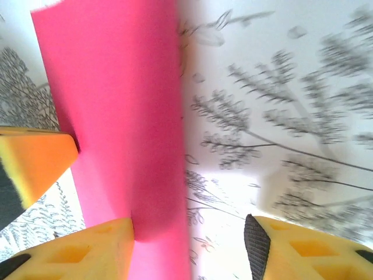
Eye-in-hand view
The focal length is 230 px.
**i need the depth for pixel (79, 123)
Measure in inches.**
4.8 in.

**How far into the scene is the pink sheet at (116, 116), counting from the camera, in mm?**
That's 108 mm.

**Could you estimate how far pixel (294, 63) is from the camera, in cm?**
The camera is 7.8 cm from pixel (294, 63).

